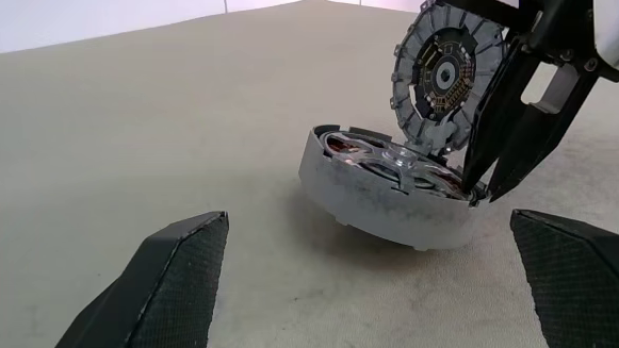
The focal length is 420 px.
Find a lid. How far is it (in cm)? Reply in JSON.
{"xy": [449, 54], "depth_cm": 20.9}
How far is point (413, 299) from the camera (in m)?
0.182
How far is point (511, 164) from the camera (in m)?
0.197
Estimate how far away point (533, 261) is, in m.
0.095
